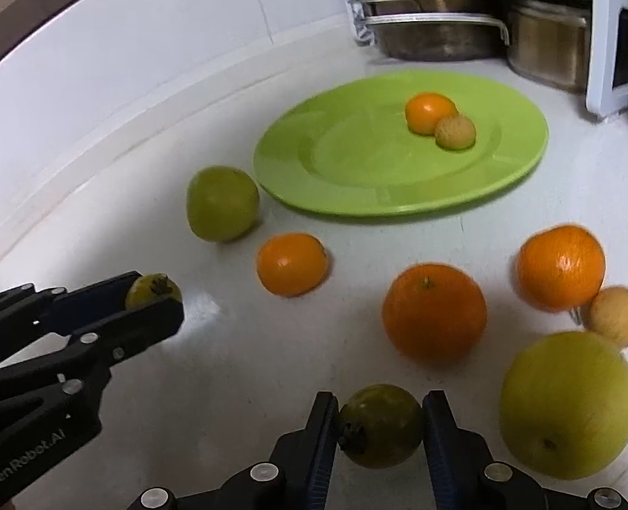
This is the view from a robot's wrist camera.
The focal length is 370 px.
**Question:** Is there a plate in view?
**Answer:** Yes, there is a plate on the white surface.

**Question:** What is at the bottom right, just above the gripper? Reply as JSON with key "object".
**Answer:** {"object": "large yellow-green round fruit"}

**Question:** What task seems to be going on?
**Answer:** Robot arms picking up small fruits

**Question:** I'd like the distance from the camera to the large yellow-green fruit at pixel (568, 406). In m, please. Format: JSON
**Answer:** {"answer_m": 0.079}

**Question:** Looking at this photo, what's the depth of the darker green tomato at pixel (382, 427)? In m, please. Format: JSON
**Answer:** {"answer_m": 0.100}

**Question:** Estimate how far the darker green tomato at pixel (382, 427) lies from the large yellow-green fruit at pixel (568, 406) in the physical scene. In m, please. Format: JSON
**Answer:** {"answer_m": 0.055}

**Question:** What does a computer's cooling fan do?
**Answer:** It moves air to carry heat away from the components.

